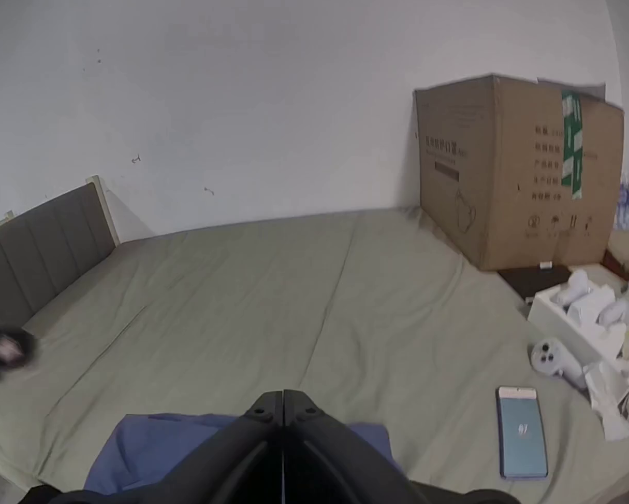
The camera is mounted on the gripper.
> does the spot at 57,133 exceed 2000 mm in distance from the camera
No
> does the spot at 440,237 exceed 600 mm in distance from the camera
Yes
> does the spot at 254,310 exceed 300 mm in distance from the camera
Yes
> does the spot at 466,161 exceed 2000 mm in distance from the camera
No
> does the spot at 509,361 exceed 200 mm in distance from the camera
Yes
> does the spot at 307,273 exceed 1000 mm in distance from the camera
No
